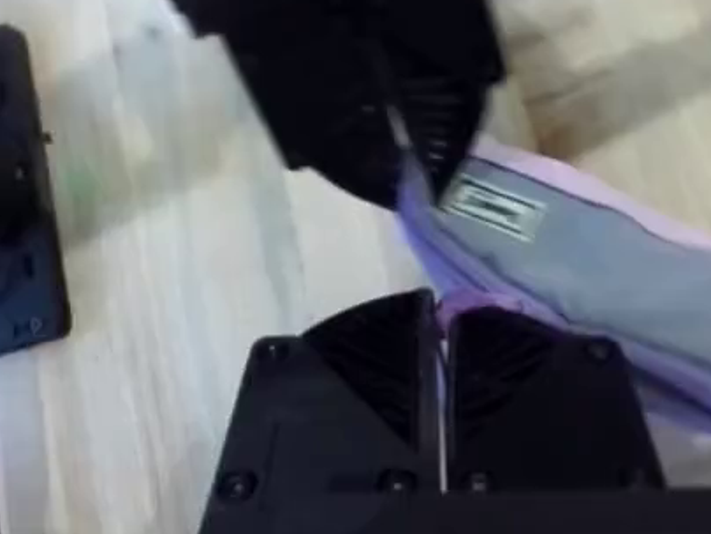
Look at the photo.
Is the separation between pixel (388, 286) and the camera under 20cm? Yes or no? no
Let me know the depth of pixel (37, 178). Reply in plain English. The range from the camera to pixel (37, 178) is 41.2cm.
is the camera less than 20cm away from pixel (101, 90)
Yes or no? no
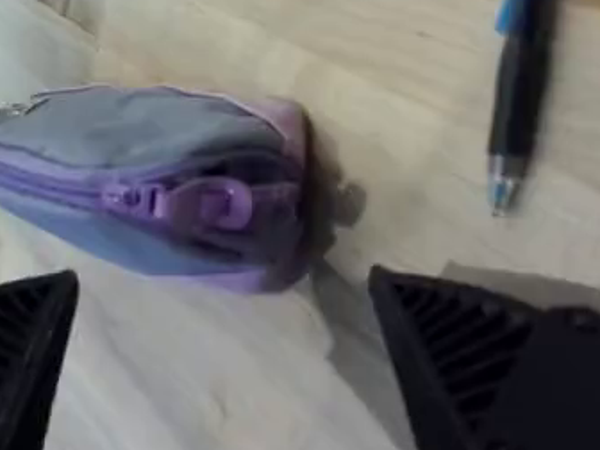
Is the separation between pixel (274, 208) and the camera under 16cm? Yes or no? no
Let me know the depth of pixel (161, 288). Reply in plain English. The range from the camera to pixel (161, 288) is 34.1cm.
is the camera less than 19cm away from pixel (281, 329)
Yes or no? no
